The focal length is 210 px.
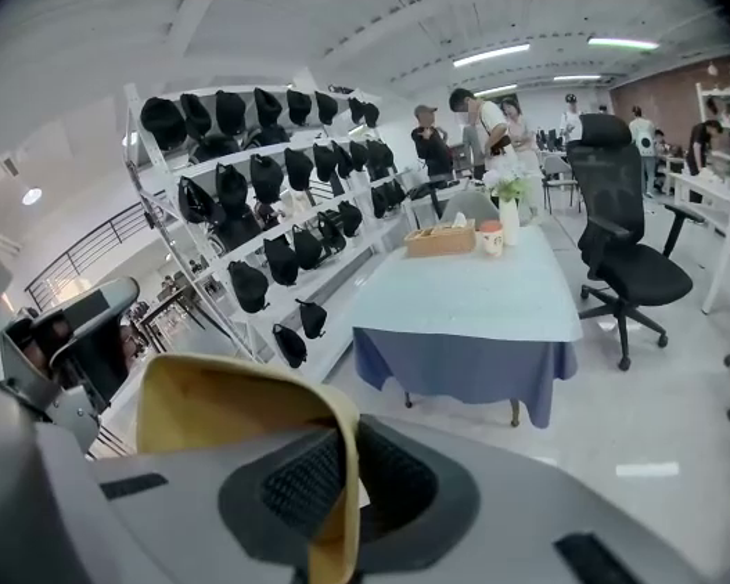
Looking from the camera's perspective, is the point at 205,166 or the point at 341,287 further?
the point at 341,287

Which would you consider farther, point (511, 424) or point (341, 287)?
point (341, 287)

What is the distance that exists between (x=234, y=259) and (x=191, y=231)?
221 mm

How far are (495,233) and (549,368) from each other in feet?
1.591

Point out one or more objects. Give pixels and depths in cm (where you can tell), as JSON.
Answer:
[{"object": "container", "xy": [220, 404], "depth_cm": 12.0}, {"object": "tan wall", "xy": [334, 552]}]

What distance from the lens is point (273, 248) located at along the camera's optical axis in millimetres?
948

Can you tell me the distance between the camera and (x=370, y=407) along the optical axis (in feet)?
3.513

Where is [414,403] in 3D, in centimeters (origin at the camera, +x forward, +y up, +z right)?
(100.8, -58.9, 27.0)

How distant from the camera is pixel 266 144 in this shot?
44.36 inches

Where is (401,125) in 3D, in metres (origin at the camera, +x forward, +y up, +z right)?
(4.220, 3.882, 0.844)

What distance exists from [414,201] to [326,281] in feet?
4.000

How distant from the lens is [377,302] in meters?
0.744

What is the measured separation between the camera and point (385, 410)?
102.6 cm

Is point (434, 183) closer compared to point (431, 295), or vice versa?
point (431, 295)

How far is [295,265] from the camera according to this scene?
102.2 centimetres

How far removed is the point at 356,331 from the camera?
2.246 ft

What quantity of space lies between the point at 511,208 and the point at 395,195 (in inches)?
58.31

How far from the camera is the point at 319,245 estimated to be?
113.4cm
